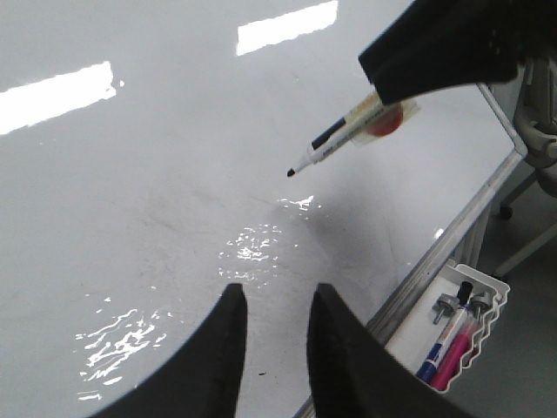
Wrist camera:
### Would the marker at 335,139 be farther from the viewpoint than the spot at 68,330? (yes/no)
Yes

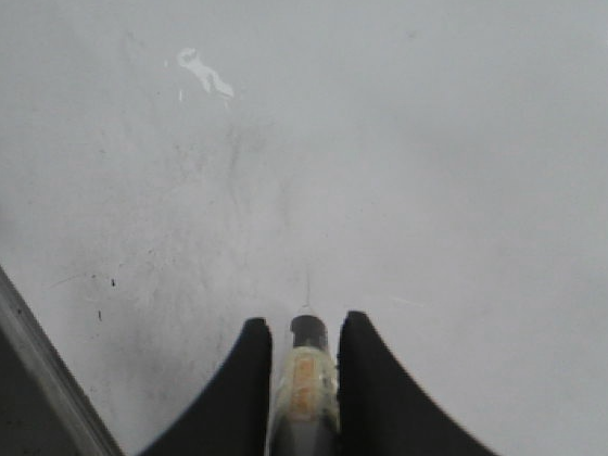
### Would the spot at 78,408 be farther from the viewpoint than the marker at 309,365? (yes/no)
Yes

